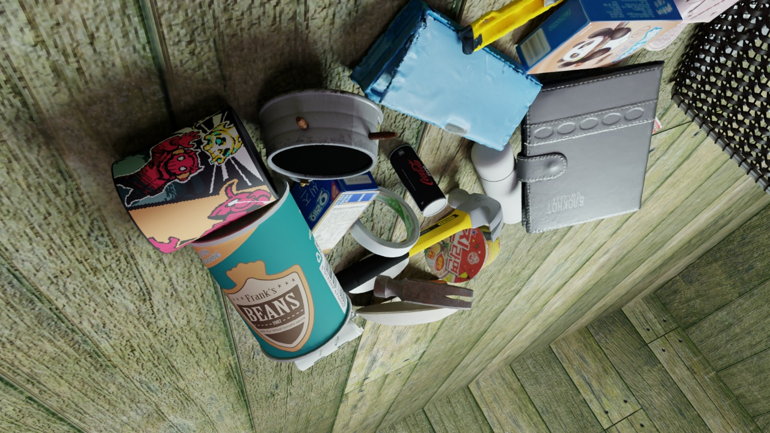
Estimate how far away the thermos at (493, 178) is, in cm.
75.9
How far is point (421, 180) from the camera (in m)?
0.593
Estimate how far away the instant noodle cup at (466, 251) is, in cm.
86.9
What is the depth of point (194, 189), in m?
0.414
